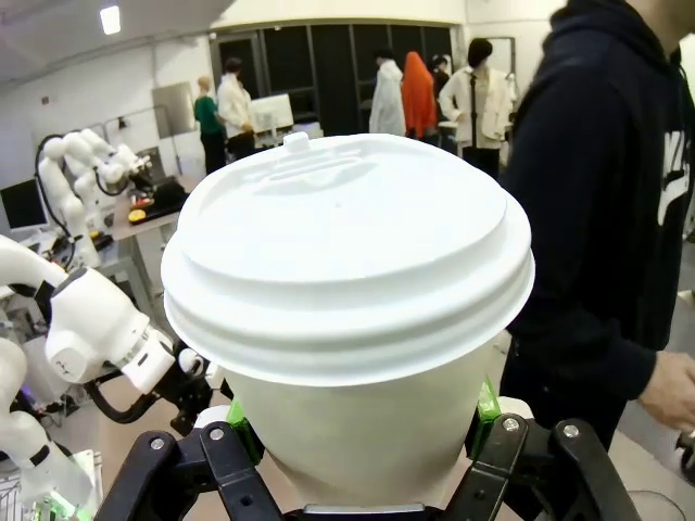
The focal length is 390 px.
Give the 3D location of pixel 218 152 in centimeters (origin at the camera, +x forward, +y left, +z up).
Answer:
(447.0, 155.1, 140.9)

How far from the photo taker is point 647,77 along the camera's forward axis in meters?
0.325

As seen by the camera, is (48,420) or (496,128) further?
(496,128)

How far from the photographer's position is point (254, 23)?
529.5cm

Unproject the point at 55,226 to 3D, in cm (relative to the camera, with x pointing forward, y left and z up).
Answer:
(233.5, 213.3, 31.6)

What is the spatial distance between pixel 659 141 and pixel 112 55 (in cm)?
645.9

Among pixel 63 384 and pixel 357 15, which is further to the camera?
pixel 357 15

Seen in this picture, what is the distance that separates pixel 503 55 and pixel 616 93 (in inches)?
285.85

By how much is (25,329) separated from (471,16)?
26.567 ft

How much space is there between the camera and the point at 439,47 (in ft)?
22.573

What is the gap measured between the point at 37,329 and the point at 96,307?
208.1cm

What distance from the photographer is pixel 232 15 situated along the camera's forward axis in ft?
16.673

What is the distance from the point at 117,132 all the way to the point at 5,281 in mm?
5831

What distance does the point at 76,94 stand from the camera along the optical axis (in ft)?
14.648

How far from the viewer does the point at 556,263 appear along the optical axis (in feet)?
1.292

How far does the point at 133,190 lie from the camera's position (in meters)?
2.156

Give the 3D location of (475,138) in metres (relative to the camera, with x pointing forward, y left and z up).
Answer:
(2.982, -1.030, 1.061)

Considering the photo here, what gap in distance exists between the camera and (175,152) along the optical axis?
5663 mm

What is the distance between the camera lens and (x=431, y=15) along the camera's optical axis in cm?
640.3

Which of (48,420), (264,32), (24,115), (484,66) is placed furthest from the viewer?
(264,32)

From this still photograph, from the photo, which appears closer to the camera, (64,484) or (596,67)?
(596,67)

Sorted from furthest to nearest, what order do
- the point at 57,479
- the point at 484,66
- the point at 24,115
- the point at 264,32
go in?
1. the point at 264,32
2. the point at 24,115
3. the point at 484,66
4. the point at 57,479

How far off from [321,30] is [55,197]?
18.936 ft
